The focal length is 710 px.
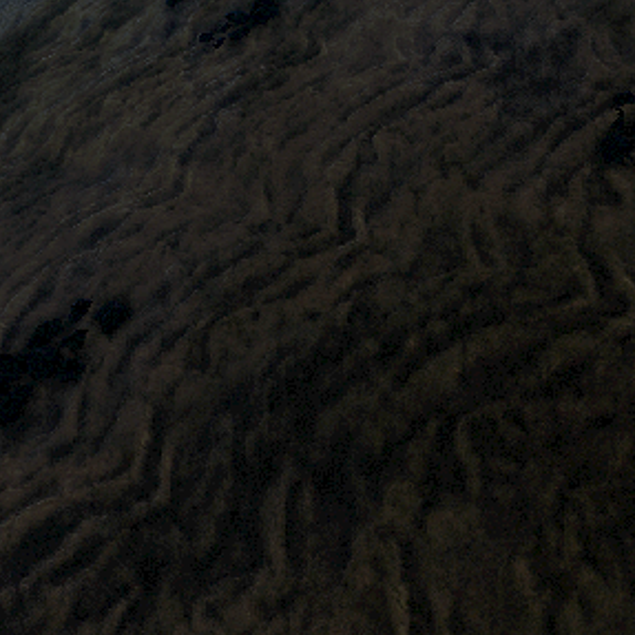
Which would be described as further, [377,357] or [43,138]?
[43,138]

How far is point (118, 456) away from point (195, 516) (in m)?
0.56

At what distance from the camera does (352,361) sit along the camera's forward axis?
2990 mm

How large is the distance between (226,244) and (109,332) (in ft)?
2.38

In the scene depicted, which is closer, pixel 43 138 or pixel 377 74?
pixel 377 74

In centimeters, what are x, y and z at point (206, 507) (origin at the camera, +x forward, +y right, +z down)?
(288, -39, 70)

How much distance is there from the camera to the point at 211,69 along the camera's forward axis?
535 cm

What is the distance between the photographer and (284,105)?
4534 millimetres

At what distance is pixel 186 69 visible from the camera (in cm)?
556

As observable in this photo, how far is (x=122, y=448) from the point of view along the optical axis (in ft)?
10.7

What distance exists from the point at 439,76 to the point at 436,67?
0.10 meters

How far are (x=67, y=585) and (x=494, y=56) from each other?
3282 millimetres

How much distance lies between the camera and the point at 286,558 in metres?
2.59

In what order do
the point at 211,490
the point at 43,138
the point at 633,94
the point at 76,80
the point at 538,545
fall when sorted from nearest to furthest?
1. the point at 538,545
2. the point at 211,490
3. the point at 633,94
4. the point at 43,138
5. the point at 76,80

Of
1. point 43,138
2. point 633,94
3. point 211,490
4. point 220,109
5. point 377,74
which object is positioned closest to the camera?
point 211,490

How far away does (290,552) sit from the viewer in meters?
2.60

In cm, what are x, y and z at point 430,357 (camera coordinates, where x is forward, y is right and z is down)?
(283, 46, 15)

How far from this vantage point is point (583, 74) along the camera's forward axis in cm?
350

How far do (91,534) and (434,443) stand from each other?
139 cm

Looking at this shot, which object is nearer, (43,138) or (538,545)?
(538,545)

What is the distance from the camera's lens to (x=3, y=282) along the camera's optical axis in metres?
4.63

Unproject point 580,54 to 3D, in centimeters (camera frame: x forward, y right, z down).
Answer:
(358, 144, -145)

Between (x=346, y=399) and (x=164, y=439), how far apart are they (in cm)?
83
